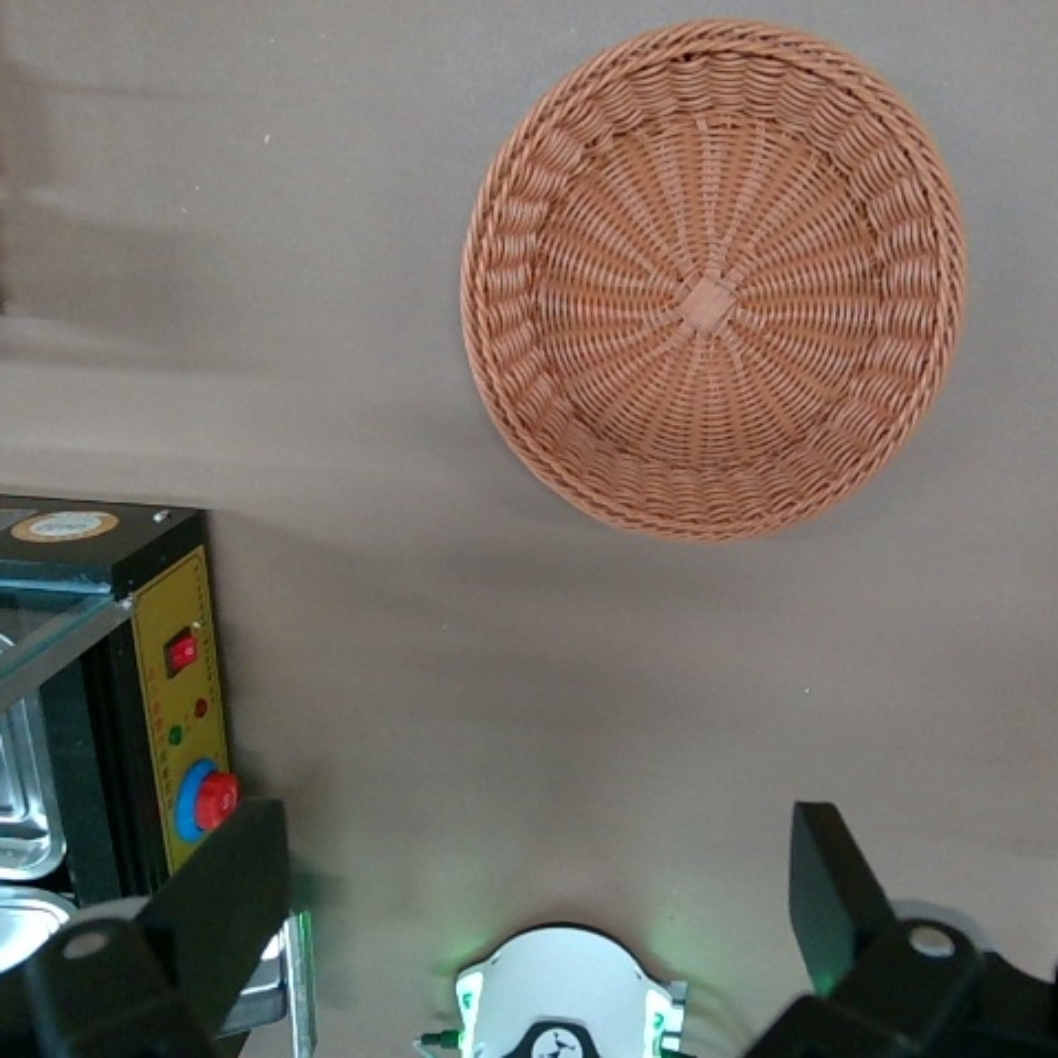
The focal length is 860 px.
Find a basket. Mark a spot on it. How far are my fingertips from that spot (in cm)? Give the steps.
Where the fingertips would meet: at (546, 814), depth ≈ 16.3 cm
Basket: at (715, 263), depth ≈ 53.8 cm
Forward = object depth - fingertip depth = 53.8 - 16.3 = 37.5 cm
Right of the fingertips ≈ 7.8 cm
Down from the fingertips ≈ -22.7 cm
Distance = √(forward² + right² + down²) = √(37.5² + 7.8² + (-22.7)²) = 44.5 cm
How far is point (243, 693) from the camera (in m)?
0.67
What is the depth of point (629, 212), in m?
0.53
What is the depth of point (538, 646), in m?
0.64
